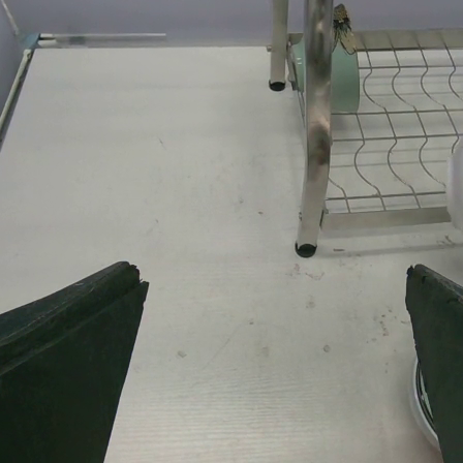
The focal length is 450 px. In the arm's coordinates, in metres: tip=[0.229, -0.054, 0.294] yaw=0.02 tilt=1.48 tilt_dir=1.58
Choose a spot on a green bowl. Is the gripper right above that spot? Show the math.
Green bowl: at (345, 64)
Going straight down, the gripper lands at: (259, 424)
Error right in the picture ≈ 0.073 m
Error up in the picture ≈ 0.327 m
Picture right, in the arm's axes = (cos(yaw), sin(yaw)) = (cos(0.02), sin(0.02)) = (1.000, 0.020)
Picture up, in the arm's axes = (-sin(yaw), cos(yaw)) = (-0.020, 1.000)
Move = error right × picture right + error up × picture up = 0.073 × (1.000, 0.020) + 0.327 × (-0.020, 1.000) = (0.066, 0.328) m
Goal = tip + move = (0.229, -0.054) + (0.066, 0.328) = (0.295, 0.274) m
Length of the move = √(0.066² + 0.328²) = 0.335 m
Lined up (within 0.02 m)? 0.335 ≥ 0.02, so no
